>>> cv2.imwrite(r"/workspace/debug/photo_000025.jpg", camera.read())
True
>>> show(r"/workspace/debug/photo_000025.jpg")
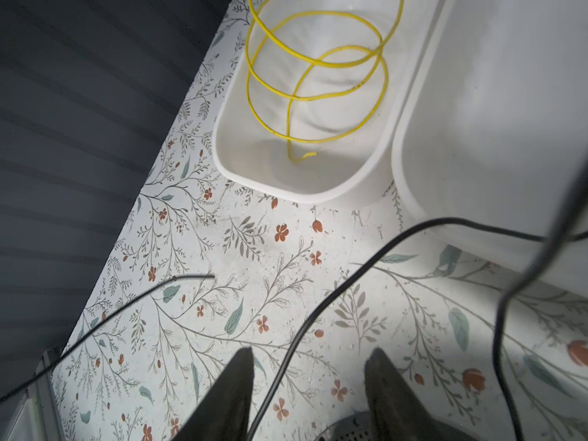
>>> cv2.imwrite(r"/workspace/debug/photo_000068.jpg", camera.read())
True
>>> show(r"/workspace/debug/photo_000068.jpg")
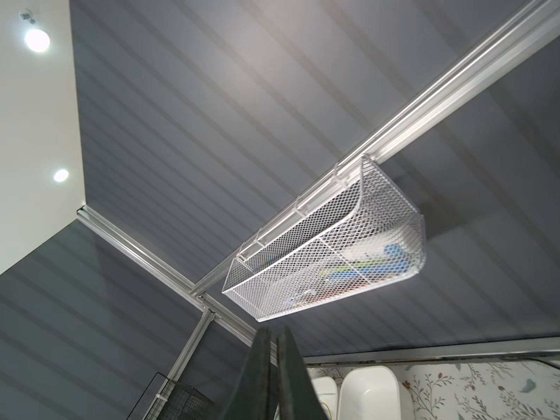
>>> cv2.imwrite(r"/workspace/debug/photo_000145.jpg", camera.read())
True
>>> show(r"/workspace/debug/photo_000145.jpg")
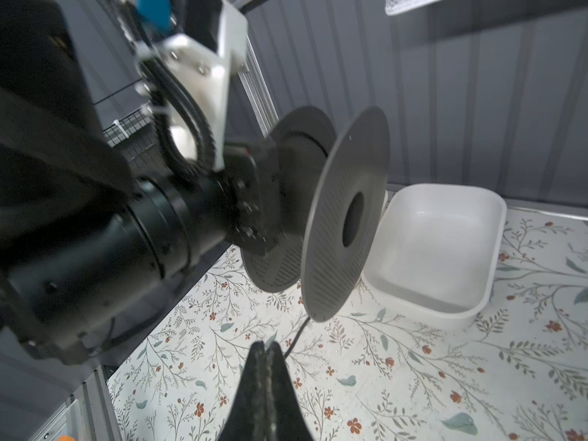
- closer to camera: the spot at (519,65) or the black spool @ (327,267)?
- The black spool @ (327,267).
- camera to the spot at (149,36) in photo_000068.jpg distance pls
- 34 centimetres.
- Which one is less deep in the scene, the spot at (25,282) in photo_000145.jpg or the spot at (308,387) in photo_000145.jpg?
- The spot at (25,282) in photo_000145.jpg.
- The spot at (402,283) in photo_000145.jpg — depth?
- 45 centimetres.
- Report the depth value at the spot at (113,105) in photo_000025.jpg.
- 41 centimetres.
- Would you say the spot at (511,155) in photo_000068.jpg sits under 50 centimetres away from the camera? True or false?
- True.
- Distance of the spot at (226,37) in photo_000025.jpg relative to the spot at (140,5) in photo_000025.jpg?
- 13 centimetres.
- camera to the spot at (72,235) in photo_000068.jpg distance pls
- 77 centimetres.
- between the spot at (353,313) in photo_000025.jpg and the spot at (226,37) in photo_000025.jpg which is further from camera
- The spot at (226,37) in photo_000025.jpg.
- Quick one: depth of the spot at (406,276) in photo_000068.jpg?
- 28 centimetres.
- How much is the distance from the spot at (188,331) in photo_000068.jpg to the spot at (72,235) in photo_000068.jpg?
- 50 centimetres.
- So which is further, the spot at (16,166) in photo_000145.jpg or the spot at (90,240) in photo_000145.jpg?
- The spot at (90,240) in photo_000145.jpg.
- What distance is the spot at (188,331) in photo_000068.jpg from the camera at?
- 84 centimetres.
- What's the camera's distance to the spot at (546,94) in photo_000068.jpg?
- 24 centimetres.
